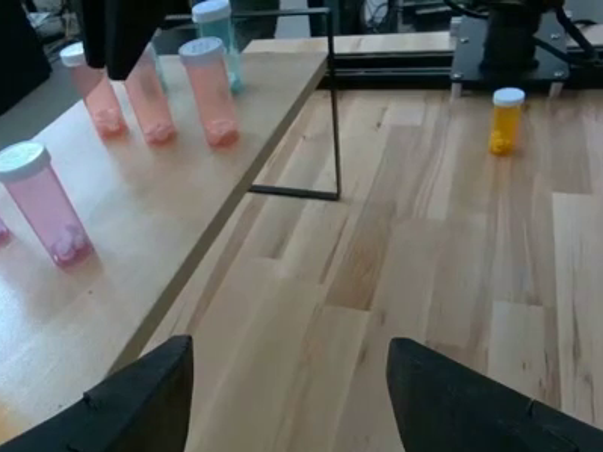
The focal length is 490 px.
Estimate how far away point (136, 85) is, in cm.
31.6
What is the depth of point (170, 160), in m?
0.315
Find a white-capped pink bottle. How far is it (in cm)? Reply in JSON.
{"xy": [203, 52], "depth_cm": 30.3}
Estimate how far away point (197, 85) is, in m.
0.307
